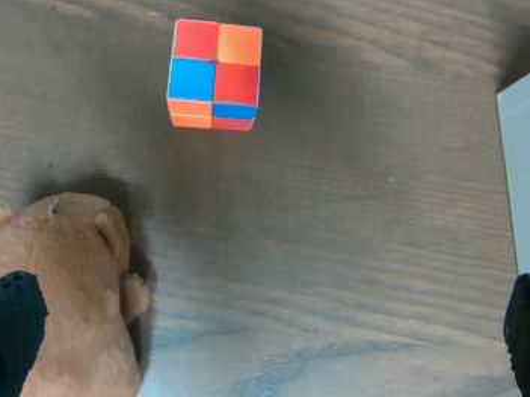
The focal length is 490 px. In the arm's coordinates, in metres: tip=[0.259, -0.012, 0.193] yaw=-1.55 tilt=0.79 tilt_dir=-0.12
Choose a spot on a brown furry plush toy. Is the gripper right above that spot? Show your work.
Brown furry plush toy: at (61, 240)
Going straight down, the gripper lands at: (215, 294)
Error right in the picture ≈ -0.072 m
Error up in the picture ≈ 0.021 m
Picture right, in the arm's axes = (cos(yaw), sin(yaw)) = (cos(-1.55), sin(-1.55)) = (0.021, -1.000)
Picture up, in the arm's axes = (-sin(yaw), cos(yaw)) = (1.000, 0.021)
Move = error right * picture right + error up * picture up = -0.072 * (0.021, -1.000) + 0.021 * (1.000, 0.021) = (0.019, 0.072) m
Goal = tip + move = (0.259, -0.012) + (0.019, 0.072) = (0.278, 0.060) m
Length of the move = sqrt(0.019^2 + 0.072^2) = 0.074 m
Lined up (within 0.02 m)? 0.074 >= 0.02, so no
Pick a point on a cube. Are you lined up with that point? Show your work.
Cube: at (215, 56)
Going straight down, the gripper lands at: (215, 294)
Error right in the picture ≈ -0.008 m
Error up in the picture ≈ 0.125 m
Picture right, in the arm's axes = (cos(yaw), sin(yaw)) = (cos(-1.55), sin(-1.55)) = (0.021, -1.000)
Picture up, in the arm's axes = (-sin(yaw), cos(yaw)) = (1.000, 0.021)
Move = error right * picture right + error up * picture up = -0.008 * (0.021, -1.000) + 0.125 * (1.000, 0.021) = (0.125, 0.011) m
Goal = tip + move = (0.259, -0.012) + (0.125, 0.011) = (0.384, -0.001) m
Length of the move = sqrt(0.125^2 + 0.011^2) = 0.125 m
Lined up (within 0.02 m)? 0.125 >= 0.02, so no
